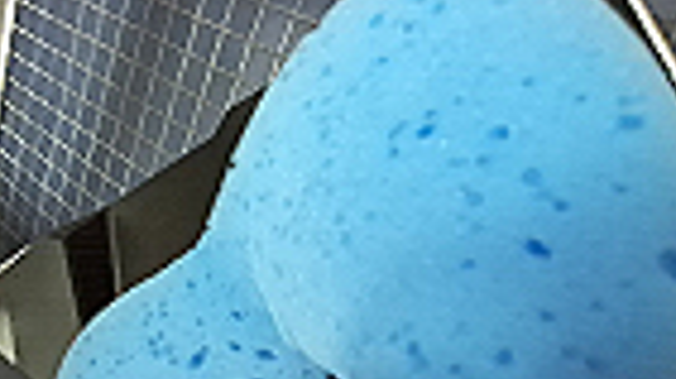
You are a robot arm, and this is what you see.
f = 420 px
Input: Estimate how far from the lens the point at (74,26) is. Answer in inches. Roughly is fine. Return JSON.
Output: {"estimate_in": 28}
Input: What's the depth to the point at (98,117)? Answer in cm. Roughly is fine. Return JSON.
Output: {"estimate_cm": 71}
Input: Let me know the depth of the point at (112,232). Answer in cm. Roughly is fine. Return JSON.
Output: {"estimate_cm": 38}
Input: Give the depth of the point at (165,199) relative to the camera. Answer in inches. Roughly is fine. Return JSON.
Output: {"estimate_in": 14}
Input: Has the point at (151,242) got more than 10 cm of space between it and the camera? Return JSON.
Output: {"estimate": true}
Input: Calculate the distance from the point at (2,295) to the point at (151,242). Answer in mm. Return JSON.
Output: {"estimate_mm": 203}
